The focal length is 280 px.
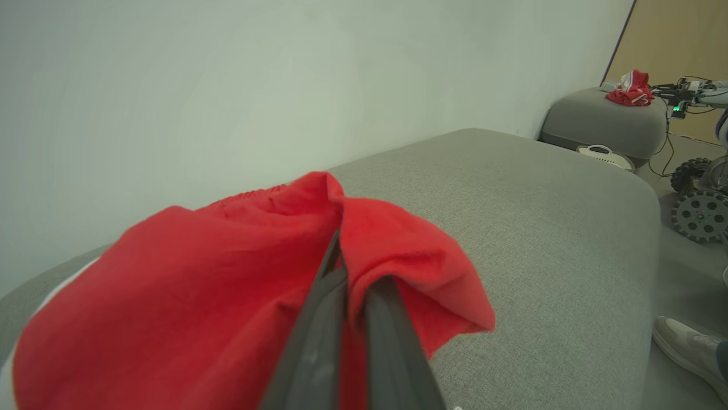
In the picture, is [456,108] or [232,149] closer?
[232,149]

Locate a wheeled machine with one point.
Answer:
(701,211)

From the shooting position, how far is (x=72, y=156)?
1.054ft

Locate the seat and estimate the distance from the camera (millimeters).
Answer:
(516, 229), 378 millimeters

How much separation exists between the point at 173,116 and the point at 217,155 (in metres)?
0.073

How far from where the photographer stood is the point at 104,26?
11.59 inches

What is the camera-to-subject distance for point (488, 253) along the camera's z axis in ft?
1.084

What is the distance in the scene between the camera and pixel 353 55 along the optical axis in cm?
49.0

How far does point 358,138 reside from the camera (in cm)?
57.4

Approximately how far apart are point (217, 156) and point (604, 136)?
1750 mm

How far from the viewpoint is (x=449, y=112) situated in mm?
735

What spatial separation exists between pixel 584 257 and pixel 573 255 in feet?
0.041

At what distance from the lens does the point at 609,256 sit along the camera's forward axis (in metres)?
0.338

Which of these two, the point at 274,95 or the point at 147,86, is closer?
the point at 147,86

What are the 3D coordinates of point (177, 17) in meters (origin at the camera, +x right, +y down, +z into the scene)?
(-0.210, -0.212, 0.330)

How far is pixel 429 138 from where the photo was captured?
0.692 m

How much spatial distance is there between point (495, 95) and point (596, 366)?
0.807 meters

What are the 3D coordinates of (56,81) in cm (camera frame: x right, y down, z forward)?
(-31.6, -12.7, 28.7)

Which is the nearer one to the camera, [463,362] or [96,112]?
[463,362]
